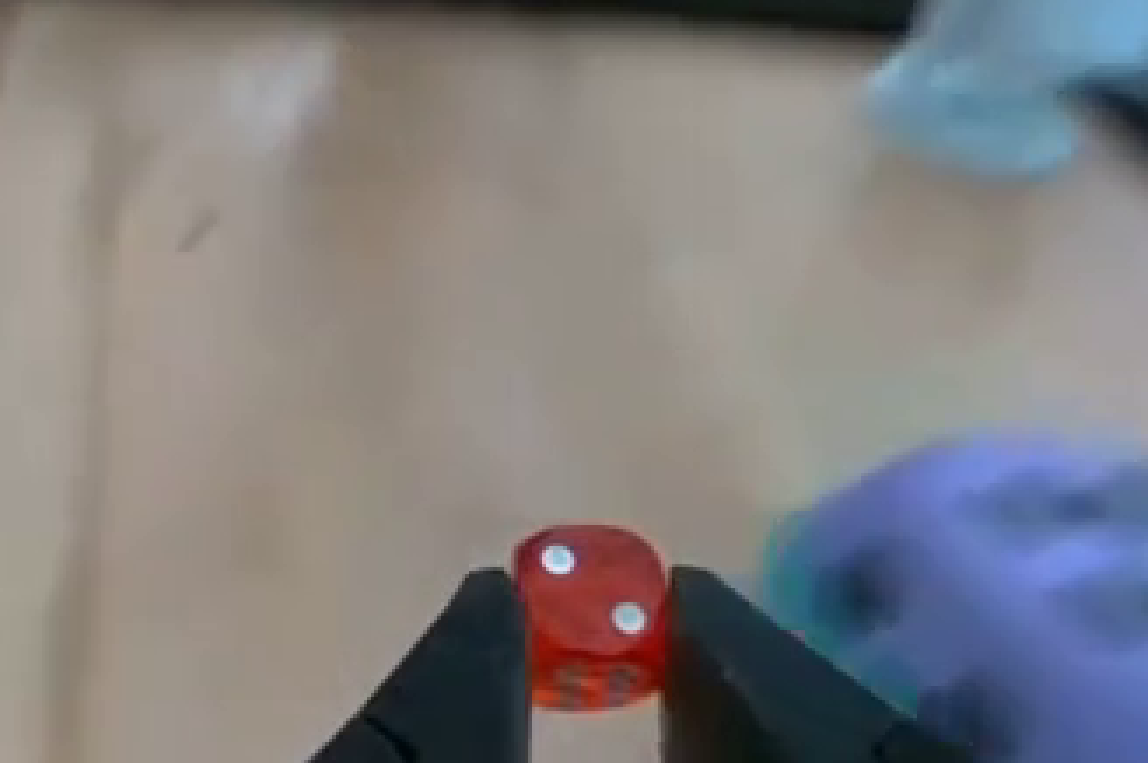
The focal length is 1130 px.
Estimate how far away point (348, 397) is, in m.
0.335
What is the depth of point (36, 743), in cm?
23.7
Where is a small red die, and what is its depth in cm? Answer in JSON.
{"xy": [589, 607], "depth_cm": 10.1}
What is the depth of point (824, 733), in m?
0.071
